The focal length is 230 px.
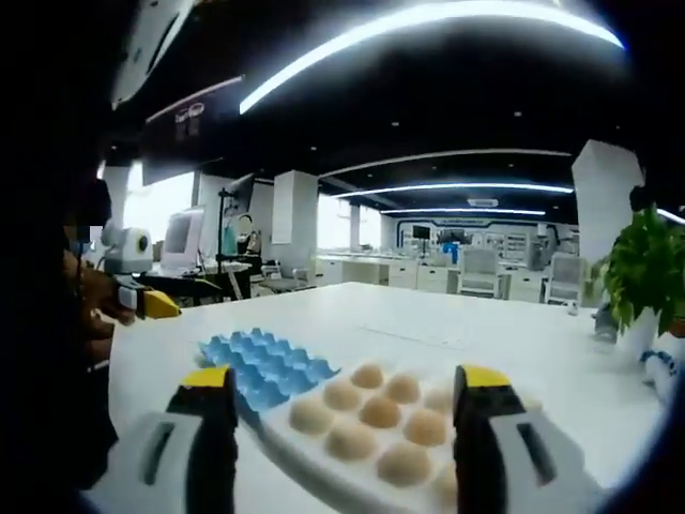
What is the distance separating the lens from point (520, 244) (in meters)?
5.035

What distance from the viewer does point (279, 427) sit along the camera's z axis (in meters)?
0.174

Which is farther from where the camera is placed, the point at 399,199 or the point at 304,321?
the point at 399,199

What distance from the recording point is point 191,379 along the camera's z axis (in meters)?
0.074

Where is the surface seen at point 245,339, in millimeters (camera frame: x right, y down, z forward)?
(-186, 139, 374)

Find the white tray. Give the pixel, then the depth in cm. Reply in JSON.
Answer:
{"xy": [294, 454], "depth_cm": 14.8}

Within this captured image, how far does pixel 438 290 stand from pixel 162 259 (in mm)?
2663

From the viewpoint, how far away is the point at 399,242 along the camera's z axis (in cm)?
661.9

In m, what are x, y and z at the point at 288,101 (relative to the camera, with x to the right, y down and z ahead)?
(-0.721, -2.080, 2.230)

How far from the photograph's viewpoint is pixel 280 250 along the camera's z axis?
455.4 centimetres

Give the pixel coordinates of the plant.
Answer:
[648, 269]

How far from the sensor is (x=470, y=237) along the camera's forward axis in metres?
5.996

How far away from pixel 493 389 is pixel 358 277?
3.532 m

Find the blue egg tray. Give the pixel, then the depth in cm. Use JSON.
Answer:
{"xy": [261, 364], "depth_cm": 29.6}

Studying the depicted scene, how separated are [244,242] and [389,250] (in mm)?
4535

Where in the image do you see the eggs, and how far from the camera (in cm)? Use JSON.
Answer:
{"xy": [375, 424], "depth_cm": 18.3}

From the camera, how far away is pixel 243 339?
37.5 cm

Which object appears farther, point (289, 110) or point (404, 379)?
point (289, 110)

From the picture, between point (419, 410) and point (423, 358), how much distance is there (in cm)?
22.5

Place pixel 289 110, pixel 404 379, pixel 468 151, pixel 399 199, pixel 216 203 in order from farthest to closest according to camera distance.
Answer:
pixel 399 199 > pixel 216 203 > pixel 468 151 > pixel 289 110 > pixel 404 379

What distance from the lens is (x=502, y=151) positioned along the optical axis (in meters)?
2.669
